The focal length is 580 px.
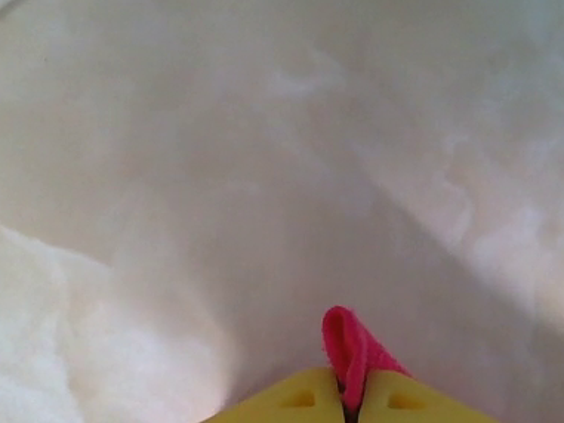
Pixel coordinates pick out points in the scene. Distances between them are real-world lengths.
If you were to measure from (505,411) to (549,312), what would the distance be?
0.089ft

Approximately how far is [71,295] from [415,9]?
0.10 meters

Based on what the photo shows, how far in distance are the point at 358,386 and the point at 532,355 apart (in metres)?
0.08

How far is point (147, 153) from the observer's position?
0.417 ft

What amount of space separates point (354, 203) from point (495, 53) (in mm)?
50

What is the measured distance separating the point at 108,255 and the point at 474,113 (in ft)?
0.29

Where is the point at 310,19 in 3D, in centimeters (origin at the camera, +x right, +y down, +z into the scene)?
(0.6, -4.3, 12.9)

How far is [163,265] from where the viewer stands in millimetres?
129

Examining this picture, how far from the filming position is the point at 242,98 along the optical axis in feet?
0.42

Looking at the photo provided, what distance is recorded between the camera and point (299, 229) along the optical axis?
13.2cm

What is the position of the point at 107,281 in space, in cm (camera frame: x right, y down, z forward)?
(-3.6, 1.5, 12.8)

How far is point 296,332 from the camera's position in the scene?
134 mm

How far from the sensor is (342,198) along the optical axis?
0.436 ft

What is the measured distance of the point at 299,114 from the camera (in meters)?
0.13

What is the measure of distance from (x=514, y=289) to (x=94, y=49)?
0.364ft

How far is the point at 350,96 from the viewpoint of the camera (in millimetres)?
131

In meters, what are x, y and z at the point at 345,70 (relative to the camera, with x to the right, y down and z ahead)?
(0.015, -0.032, 0.131)

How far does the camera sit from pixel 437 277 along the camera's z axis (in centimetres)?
13.7
